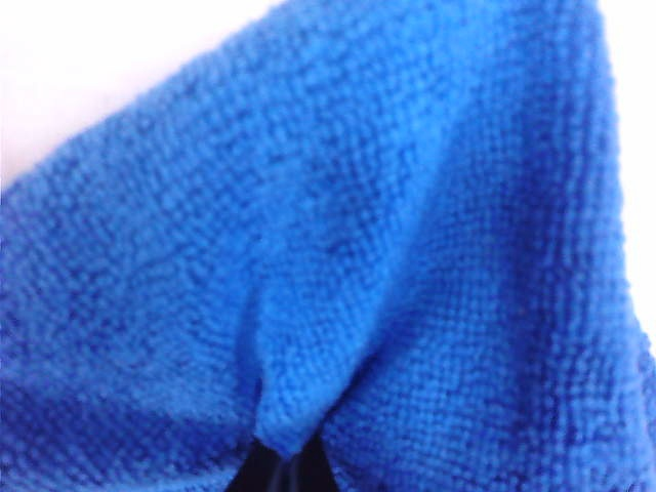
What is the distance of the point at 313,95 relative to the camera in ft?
0.270

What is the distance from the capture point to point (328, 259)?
9.1 cm

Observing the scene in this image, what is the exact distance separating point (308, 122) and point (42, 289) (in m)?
0.056

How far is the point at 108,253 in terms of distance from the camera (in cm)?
8.5

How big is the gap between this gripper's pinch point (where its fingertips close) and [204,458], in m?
0.019

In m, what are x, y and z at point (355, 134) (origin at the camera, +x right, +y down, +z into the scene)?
(0.004, -0.020, 0.085)

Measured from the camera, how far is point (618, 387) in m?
0.080

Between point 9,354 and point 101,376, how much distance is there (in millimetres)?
16

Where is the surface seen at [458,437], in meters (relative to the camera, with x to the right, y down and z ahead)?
(0.024, 0.038, 0.091)

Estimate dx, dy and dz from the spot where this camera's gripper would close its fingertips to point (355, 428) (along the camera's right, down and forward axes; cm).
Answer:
(1.3, 0.1, 0.1)

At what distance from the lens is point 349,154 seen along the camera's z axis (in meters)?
0.086

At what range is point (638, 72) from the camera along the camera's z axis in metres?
0.091

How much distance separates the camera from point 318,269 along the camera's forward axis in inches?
3.61

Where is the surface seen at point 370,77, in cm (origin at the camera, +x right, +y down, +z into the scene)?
(0.6, -3.0, 8.3)

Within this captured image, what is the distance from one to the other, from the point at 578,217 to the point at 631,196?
0.097 ft

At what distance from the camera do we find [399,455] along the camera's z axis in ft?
0.311

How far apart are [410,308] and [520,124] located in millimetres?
41

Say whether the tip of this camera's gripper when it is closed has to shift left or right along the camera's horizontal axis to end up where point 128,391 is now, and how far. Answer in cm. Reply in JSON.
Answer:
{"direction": "left", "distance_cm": 3.2}

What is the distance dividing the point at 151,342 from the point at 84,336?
1.2 cm

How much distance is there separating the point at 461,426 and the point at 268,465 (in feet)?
0.124

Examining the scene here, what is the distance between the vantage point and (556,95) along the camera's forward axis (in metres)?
0.084
